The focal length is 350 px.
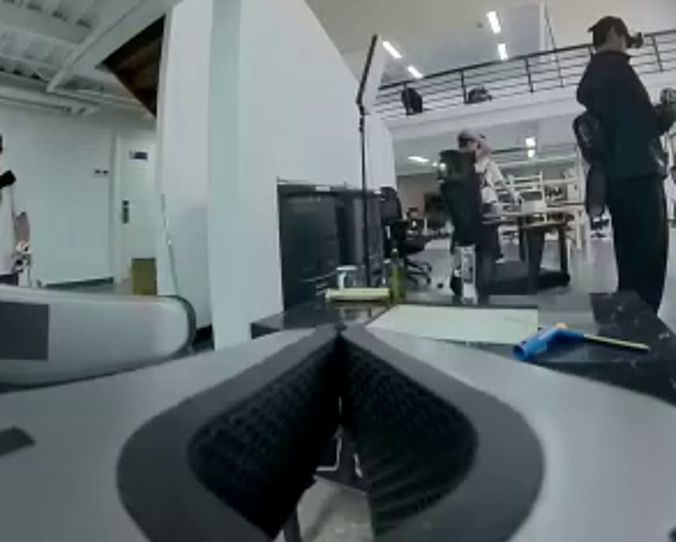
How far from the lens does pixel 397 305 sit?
3.824 feet

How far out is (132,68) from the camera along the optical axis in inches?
108.03

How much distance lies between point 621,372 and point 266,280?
134.1 centimetres

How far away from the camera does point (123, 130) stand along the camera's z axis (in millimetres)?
4123

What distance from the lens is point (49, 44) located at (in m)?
2.40

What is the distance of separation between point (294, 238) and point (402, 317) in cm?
107.3

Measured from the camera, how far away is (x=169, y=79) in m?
1.94

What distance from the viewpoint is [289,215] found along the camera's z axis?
6.365 ft

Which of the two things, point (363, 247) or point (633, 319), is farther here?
point (363, 247)

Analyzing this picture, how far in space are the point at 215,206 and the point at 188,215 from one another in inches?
33.14

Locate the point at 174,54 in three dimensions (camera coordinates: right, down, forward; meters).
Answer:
(-1.155, -1.419, 1.929)

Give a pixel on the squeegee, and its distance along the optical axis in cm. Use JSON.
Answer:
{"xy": [552, 340], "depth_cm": 68.6}

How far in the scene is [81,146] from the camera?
12.357 ft

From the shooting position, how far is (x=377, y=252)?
116.26 inches

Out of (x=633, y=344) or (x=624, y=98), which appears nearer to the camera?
(x=633, y=344)

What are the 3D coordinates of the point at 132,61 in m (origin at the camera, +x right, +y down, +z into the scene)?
(-2.038, -1.904, 2.648)

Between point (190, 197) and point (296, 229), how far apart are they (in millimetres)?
811

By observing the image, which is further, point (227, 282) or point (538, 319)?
point (227, 282)
